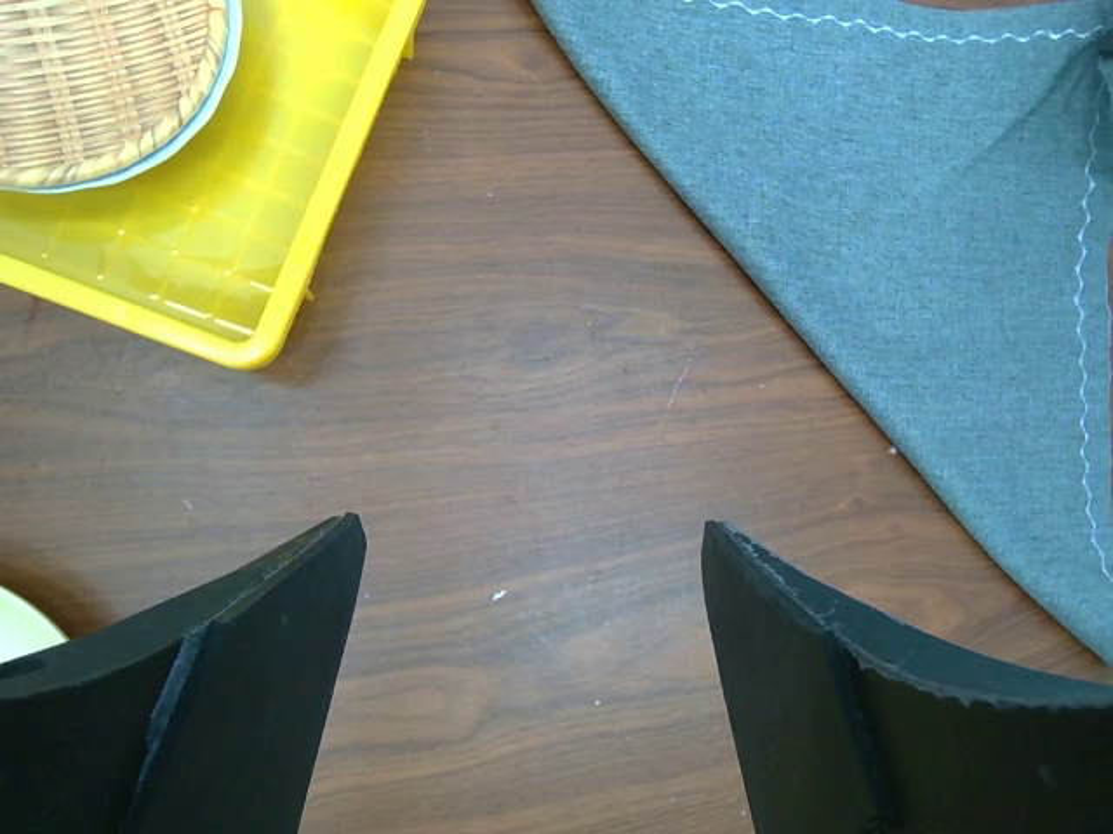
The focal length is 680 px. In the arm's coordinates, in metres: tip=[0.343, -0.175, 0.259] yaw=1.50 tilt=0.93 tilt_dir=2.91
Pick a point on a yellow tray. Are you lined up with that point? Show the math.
Yellow tray: at (226, 261)
Spot straight below the gripper: (458, 494)
Offset right in the picture ≈ -0.125 m
Offset up in the picture ≈ 0.125 m
Picture right, in the arm's axes = (cos(yaw), sin(yaw)) = (cos(1.50), sin(1.50)) = (0.071, 0.997)
Picture up, in the arm's axes = (-sin(yaw), cos(yaw)) = (-0.997, 0.071)
Move = offset right × picture right + offset up × picture up = -0.125 × (0.071, 0.997) + 0.125 × (-0.997, 0.071) = (-0.134, -0.116) m
New position = tip + move = (0.343, -0.175) + (-0.134, -0.116) = (0.209, -0.291) m
Distance to move = √((-0.134)² + (-0.116)²) = 0.177 m
Lined up (within 0.02 m)? 0.177 ≥ 0.02, so no
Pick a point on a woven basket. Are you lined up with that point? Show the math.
Woven basket: at (105, 70)
Spot straight below the gripper: (458, 494)
Offset right in the picture ≈ -0.174 m
Offset up in the picture ≈ 0.204 m
Picture right, in the arm's axes = (cos(yaw), sin(yaw)) = (cos(1.50), sin(1.50)) = (0.071, 0.997)
Picture up, in the arm's axes = (-sin(yaw), cos(yaw)) = (-0.997, 0.071)
Move = offset right × picture right + offset up × picture up = -0.174 × (0.071, 0.997) + 0.204 × (-0.997, 0.071) = (-0.216, -0.159) m
New position = tip + move = (0.343, -0.175) + (-0.216, -0.159) = (0.127, -0.334) m
Distance to move = √((-0.216)² + (-0.159)²) = 0.268 m
Lined up (within 0.02 m)? 0.268 ≥ 0.02, so no
